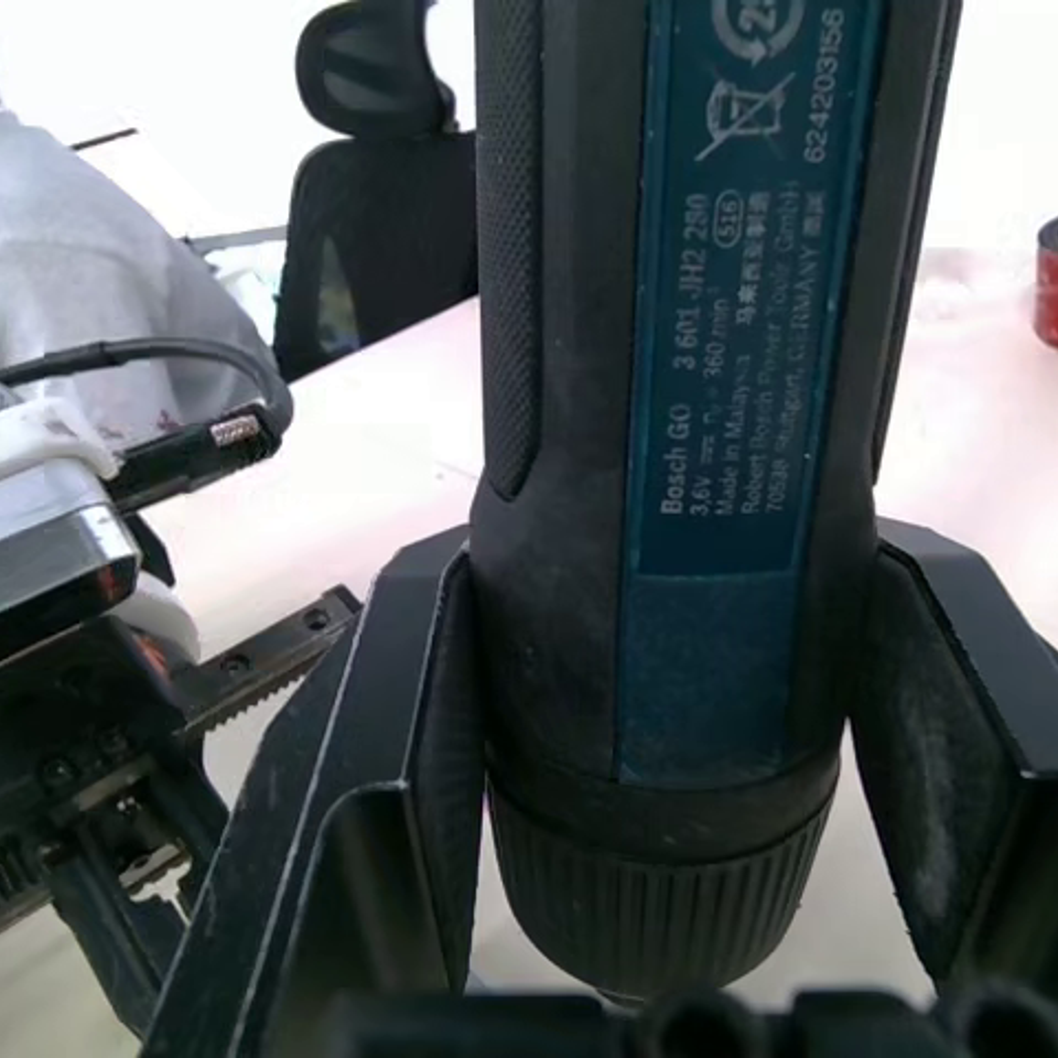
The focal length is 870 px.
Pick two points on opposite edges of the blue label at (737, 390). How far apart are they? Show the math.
Real span ≈ 1.5 cm
Edge pixels: (635, 386), (825, 395)
Span in pixels = √((825 − 635)² + (395 − 386)²) = 190 px
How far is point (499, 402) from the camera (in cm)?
7.1
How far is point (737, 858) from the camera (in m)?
0.081
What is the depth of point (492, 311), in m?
0.069
